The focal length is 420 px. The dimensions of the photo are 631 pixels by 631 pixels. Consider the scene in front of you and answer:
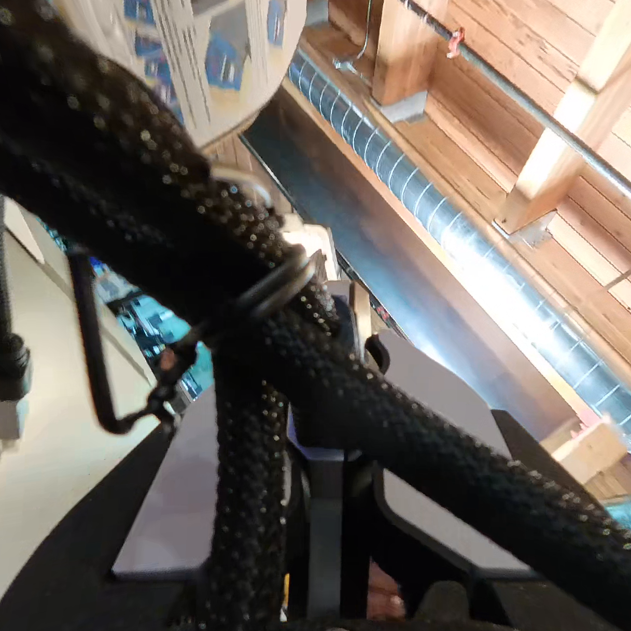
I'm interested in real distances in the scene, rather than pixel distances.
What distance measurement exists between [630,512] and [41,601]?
3.71 inches

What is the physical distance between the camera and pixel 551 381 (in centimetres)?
228.4

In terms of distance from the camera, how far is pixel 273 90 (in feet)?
2.278

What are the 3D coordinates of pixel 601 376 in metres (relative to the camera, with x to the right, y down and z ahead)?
(1.264, 0.278, 1.740)

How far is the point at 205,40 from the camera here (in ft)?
1.814

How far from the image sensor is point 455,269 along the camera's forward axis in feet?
8.875

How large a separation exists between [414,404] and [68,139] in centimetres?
4.4

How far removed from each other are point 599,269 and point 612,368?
919 millimetres

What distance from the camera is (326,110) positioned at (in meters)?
2.746

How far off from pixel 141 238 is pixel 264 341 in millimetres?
16

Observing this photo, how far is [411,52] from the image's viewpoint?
2.784 metres

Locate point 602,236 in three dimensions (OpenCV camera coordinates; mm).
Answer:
(1618, -423, 2330)

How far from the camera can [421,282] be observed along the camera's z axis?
2.767 meters

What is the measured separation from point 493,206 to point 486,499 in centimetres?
301.8

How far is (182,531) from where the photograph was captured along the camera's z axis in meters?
0.067

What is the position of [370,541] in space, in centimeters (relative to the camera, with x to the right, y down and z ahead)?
(1.1, 4.5, 7.6)

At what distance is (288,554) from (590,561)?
2.50 inches

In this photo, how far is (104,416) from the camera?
0.160 meters
